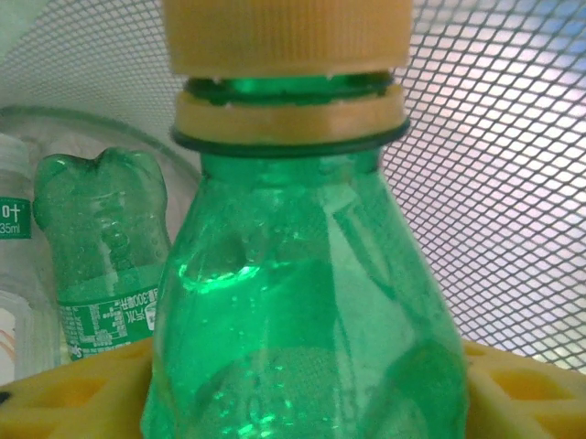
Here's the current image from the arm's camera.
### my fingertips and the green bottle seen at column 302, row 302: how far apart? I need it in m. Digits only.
0.034

